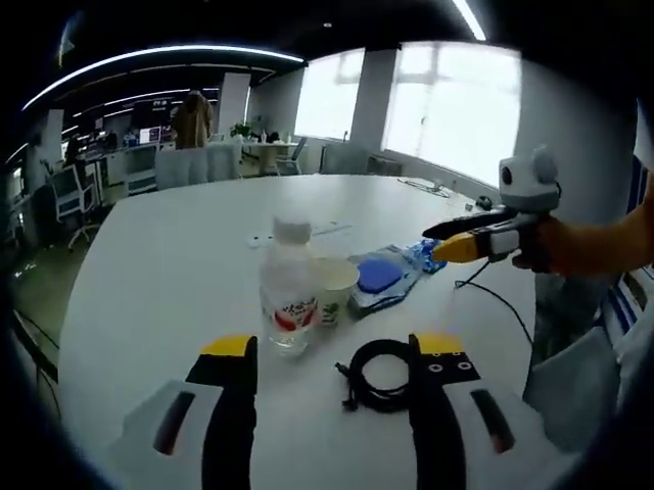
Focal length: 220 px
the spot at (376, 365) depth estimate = 24 centimeters
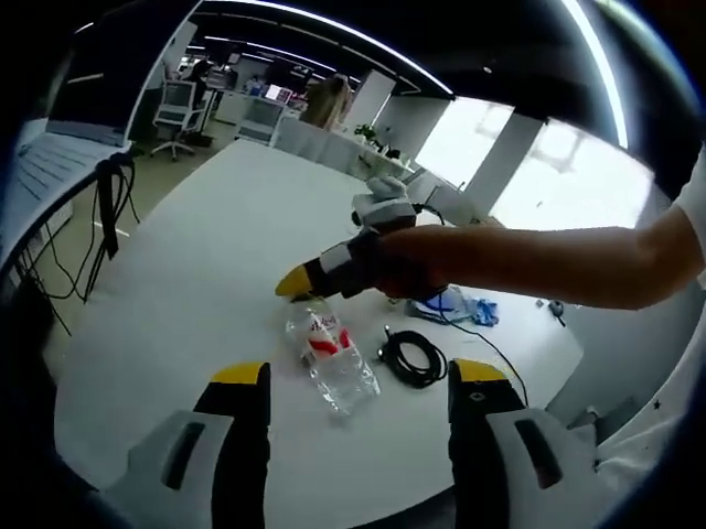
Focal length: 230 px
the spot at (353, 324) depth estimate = 35 centimeters
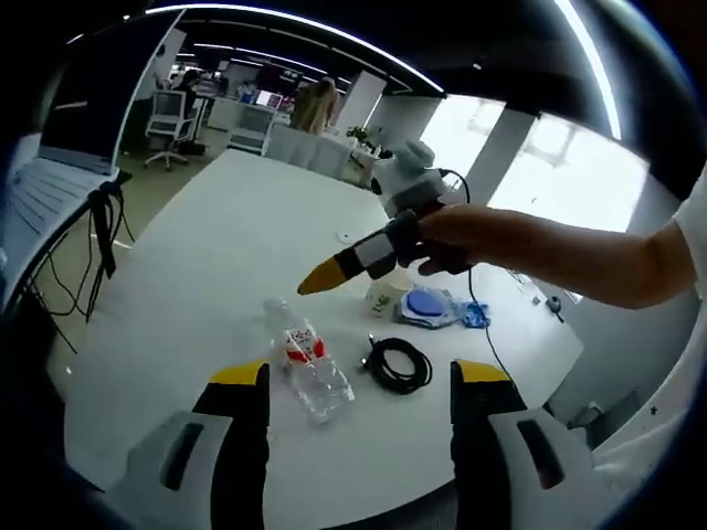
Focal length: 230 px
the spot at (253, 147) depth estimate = 212 centimeters
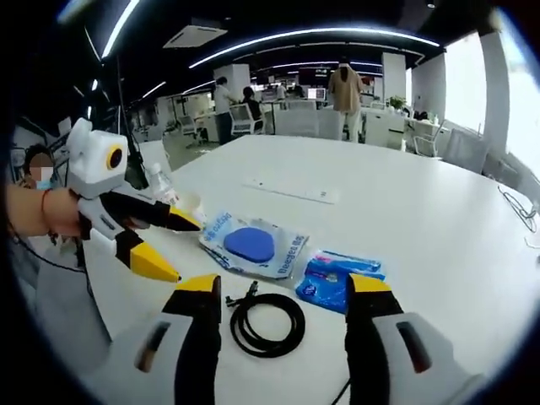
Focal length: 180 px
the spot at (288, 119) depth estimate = 113 centimeters
